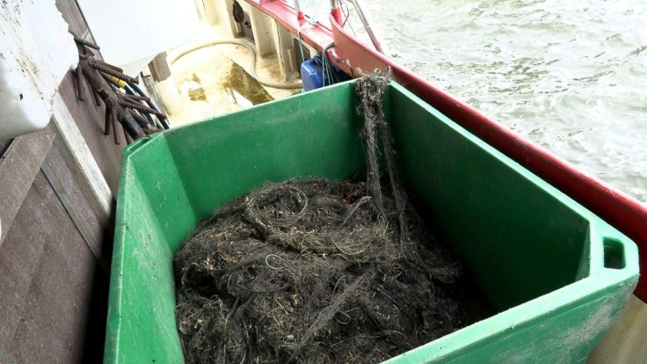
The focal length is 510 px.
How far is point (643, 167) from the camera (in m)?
2.002
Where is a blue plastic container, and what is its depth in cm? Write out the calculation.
Pixel: (317, 74)
Edges: (301, 72), (350, 78)
Size in pixels = sqrt((350 - 301)^2 + (78 - 72)^2) = 49 px
Physical size: about 32.0 cm
Distance from the camera = focal length * physical size / size in pixels = 510 * 32.0 / 49 = 333.1 cm
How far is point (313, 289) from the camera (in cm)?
182.2
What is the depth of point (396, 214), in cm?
217.5
